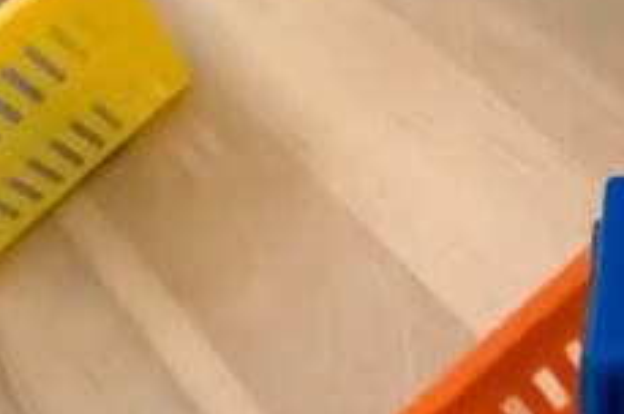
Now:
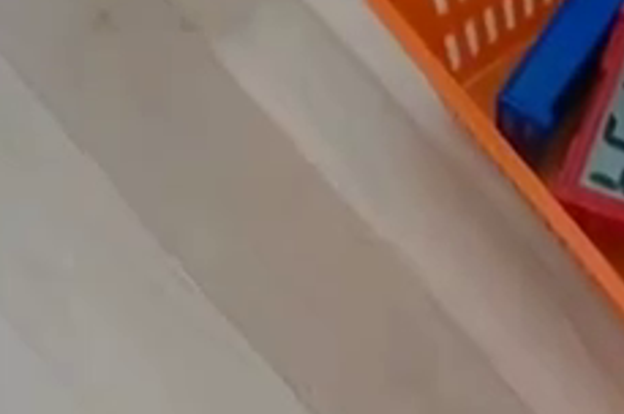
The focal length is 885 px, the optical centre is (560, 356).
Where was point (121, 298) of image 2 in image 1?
out of view
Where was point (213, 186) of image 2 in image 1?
out of view
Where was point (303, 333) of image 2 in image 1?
out of view
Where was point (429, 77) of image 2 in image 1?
out of view
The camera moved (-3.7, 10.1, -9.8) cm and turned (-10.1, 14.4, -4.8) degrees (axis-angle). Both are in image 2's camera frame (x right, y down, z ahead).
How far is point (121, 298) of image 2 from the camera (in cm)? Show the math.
Same point in image 1: out of view, so can't triangulate
Depth ≈ 25.5 cm
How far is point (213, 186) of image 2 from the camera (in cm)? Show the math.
Same point in image 1: out of view, so can't triangulate
Depth ≈ 26.2 cm
